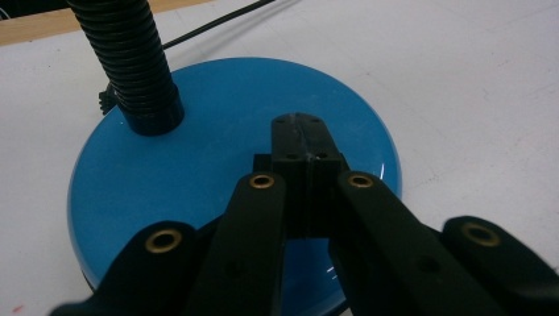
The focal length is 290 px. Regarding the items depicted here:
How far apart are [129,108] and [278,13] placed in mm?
172

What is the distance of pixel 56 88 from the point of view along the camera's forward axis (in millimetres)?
182

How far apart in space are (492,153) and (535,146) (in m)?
0.03

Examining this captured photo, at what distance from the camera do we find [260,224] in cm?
6.0

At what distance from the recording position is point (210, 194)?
10.6cm

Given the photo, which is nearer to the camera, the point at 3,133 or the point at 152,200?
the point at 152,200

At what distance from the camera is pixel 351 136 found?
4.84 inches

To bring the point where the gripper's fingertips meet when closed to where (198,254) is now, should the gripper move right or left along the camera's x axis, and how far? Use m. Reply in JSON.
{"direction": "left", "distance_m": 0.022}

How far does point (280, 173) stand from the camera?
3.19 inches

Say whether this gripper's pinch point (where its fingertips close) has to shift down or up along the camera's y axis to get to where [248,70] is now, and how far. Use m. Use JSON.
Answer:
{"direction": "up", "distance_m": 0.042}

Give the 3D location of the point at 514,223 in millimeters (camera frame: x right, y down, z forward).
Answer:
(102, 28, 123)

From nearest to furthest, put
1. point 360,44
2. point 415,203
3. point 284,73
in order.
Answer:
1. point 415,203
2. point 284,73
3. point 360,44

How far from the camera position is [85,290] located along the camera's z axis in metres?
0.11

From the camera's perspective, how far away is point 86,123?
163 millimetres

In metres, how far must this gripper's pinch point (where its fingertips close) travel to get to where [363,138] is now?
0.04

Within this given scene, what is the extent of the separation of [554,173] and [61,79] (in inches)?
11.41

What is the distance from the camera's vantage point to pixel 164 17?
23.5 cm

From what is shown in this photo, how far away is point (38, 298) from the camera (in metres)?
0.11

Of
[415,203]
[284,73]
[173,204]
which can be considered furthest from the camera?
[284,73]

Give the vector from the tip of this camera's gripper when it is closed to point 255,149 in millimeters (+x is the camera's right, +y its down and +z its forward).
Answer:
(-15, 1, 11)

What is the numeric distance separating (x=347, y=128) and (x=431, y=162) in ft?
0.17

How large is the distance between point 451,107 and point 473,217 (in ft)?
0.42

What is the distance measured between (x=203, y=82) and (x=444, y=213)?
5.14 inches

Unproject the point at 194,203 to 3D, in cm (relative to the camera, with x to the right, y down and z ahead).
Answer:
(-3.1, 1.6, 10.3)

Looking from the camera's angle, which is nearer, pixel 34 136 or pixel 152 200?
pixel 152 200

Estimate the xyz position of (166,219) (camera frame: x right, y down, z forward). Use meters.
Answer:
(-0.040, 0.021, 0.100)
